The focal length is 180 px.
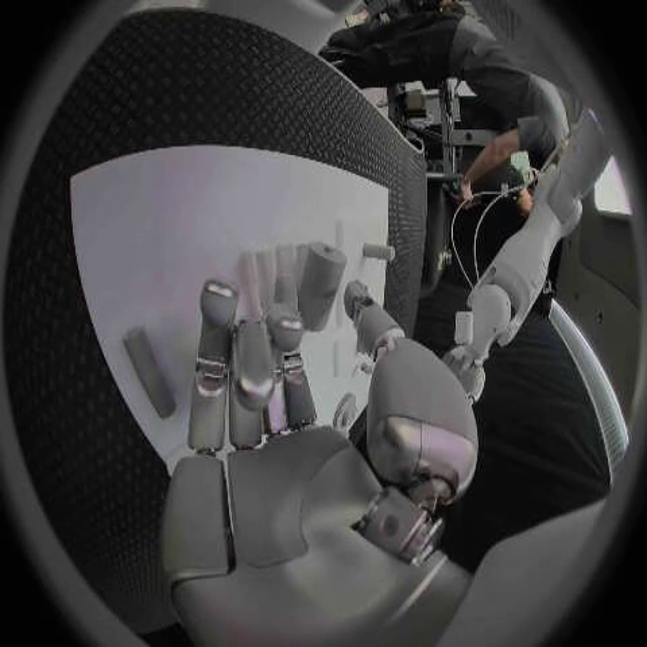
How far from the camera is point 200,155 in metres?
0.084

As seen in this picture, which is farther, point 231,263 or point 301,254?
point 301,254

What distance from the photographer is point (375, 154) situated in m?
0.232

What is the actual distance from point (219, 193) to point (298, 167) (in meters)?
0.077

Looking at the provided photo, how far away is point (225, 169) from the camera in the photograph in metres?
0.098

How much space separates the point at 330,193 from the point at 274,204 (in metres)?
0.074

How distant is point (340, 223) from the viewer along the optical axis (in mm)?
196

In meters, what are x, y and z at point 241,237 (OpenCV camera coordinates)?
(-0.056, -0.050, 0.121)

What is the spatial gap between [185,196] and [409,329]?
661mm

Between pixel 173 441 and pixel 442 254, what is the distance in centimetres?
174.5

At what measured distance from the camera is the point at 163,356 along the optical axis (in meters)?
0.094

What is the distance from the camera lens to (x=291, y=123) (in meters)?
0.125

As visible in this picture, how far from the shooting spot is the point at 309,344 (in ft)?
0.661

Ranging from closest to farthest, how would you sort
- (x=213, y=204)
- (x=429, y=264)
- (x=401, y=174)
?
(x=213, y=204), (x=401, y=174), (x=429, y=264)

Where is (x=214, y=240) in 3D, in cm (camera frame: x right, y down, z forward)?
(-7.1, -4.5, 10.7)

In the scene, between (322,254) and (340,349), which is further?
(340,349)

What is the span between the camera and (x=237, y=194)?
0.361 feet

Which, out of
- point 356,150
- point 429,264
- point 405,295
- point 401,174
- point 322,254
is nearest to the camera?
point 322,254

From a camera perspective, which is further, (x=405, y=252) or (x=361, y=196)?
(x=405, y=252)

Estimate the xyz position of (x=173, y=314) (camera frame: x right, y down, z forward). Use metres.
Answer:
(-0.095, -0.004, 0.095)

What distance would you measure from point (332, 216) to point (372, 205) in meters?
0.102

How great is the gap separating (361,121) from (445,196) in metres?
1.428

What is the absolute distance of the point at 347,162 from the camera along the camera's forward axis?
18.9 cm
